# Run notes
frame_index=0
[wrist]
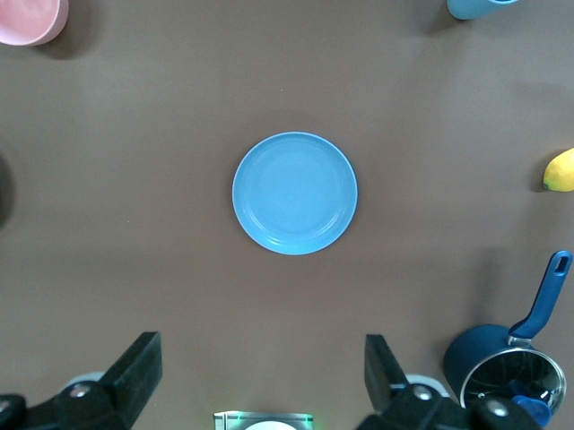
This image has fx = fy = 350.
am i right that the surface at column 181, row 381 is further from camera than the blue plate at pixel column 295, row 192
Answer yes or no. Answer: Yes
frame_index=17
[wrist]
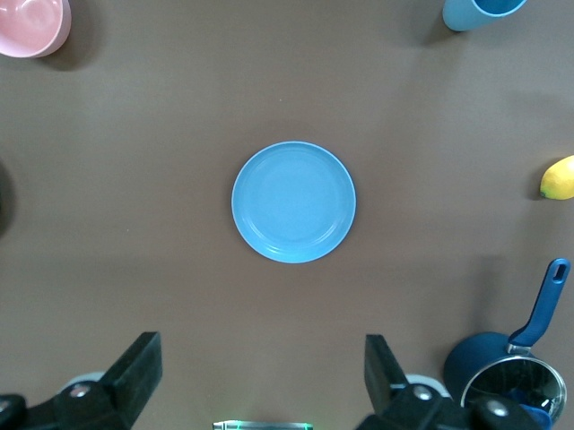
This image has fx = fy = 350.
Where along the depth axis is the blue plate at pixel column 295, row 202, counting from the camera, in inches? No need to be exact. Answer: 23 inches
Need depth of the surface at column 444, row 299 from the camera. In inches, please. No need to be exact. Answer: 24 inches
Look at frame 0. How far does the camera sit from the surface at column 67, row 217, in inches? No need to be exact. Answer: 23 inches
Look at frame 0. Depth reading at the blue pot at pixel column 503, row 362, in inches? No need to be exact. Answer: 22 inches
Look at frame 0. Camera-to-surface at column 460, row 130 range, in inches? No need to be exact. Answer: 22 inches
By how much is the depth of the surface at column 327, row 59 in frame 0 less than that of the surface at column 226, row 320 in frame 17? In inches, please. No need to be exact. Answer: 4 inches
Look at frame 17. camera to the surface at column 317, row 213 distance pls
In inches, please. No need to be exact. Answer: 23 inches
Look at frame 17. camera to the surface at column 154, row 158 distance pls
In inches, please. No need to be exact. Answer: 22 inches
